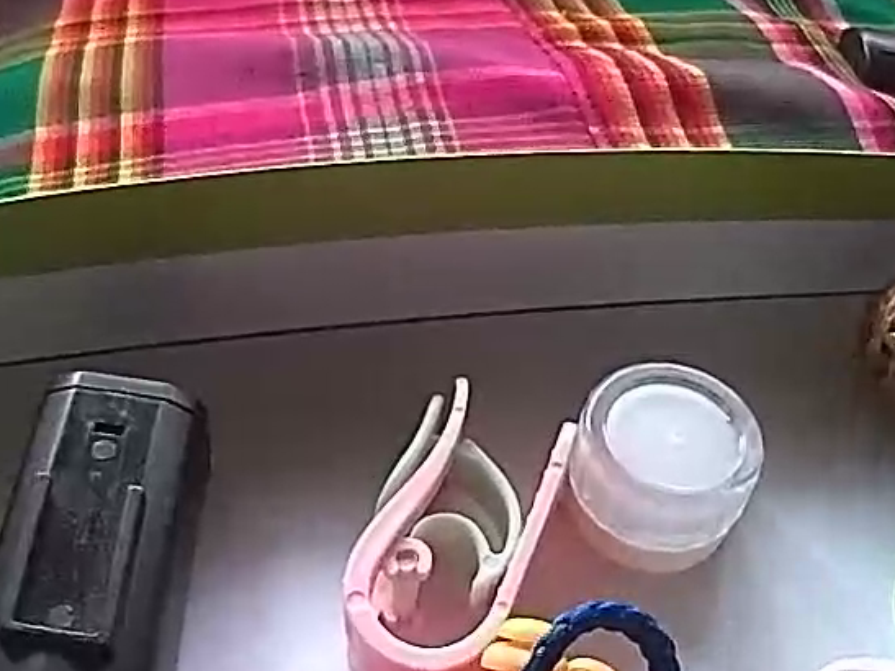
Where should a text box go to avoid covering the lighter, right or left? Right.
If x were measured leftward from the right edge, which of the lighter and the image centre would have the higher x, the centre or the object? The object.
